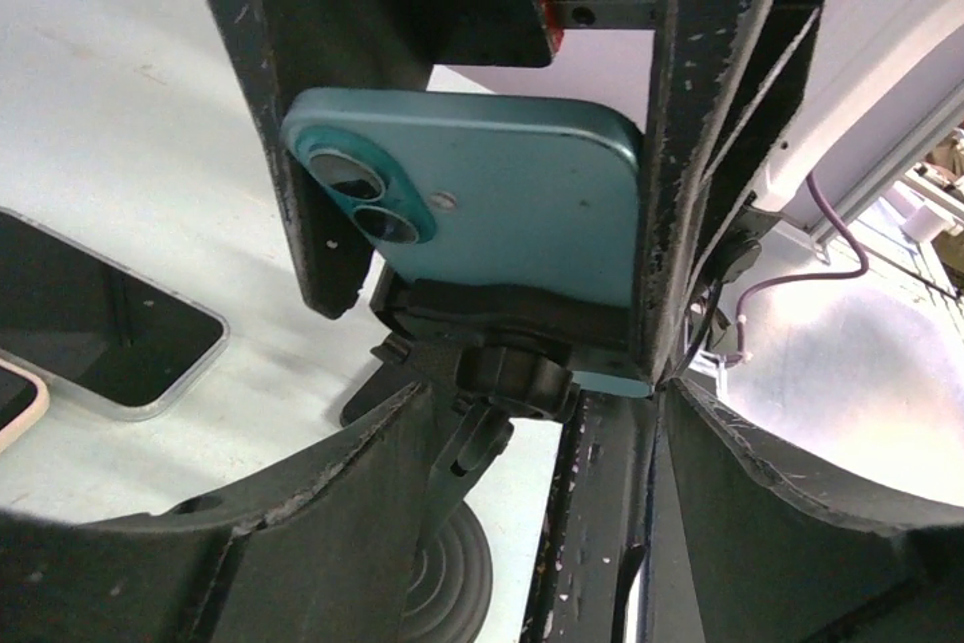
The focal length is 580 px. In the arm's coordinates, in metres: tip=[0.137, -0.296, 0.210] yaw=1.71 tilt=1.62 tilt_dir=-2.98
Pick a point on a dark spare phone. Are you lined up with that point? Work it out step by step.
Dark spare phone: at (76, 315)
Spot straight below the gripper: (545, 391)
Error right in the image ~ -0.187 m
Error up in the image ~ 0.119 m
Image right, in the arm's axes = (cos(yaw), sin(yaw)) = (cos(1.71), sin(1.71)) = (-0.139, 0.990)
Image up, in the arm's axes = (-sin(yaw), cos(yaw)) = (-0.990, -0.139)
Move = error right * image right + error up * image up = -0.187 * (-0.139, 0.990) + 0.119 * (-0.990, -0.139) = (-0.092, -0.202) m
New position = tip + move = (0.137, -0.296) + (-0.092, -0.202) = (0.045, -0.498) m
Distance to move = sqrt((-0.092)**2 + (-0.202)**2) = 0.222 m
Lined up (within 0.02 m)? 0.222 >= 0.02, so no
